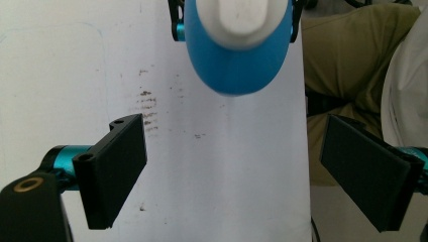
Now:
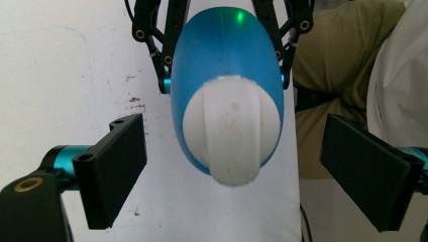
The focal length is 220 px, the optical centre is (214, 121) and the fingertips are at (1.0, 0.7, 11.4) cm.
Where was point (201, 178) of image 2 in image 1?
[209, 175]
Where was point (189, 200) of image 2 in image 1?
[195, 197]
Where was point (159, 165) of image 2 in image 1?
[167, 160]
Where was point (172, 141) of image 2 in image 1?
[181, 137]
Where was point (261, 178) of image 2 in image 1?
[271, 178]
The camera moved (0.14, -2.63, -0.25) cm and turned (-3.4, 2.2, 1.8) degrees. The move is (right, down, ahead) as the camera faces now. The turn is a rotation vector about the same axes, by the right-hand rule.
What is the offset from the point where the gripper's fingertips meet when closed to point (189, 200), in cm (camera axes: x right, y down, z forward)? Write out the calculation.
Same point in image 1: (195, 197)
Lens distortion: small
With the camera's turn undone = (195, 197) rotated by (3.4, -2.2, -1.8) degrees = (189, 184)
Disparity in y = 184 - 200 = -16 px
Pixels from centre = 184 - 121 = 63 px
Depth = (focal length * move down - pixels from centre * move ahead) / disparity = (220 * (-2.63) - 63 * (-0.25)) / (-16) = (-578.6 - (-15.75)) / (-16) = -562.85 / (-16) = 35.2 cm
Right of the camera = (x - centre x) * depth / focal length = (189 - 214) * 35.2 / 220 = -4.0 cm
Down from the camera = (y - centre y) * depth / focal length = (200 - 121) * 35.2 / 220 = 12.6 cm
From the fingertips = (right, down, depth) - fingertips = (-4.0, 12.6, 35.2) - (1.0, 0.7, 11.4) = (-5.0, 11.9, 23.8) cm
Between the fingers? no
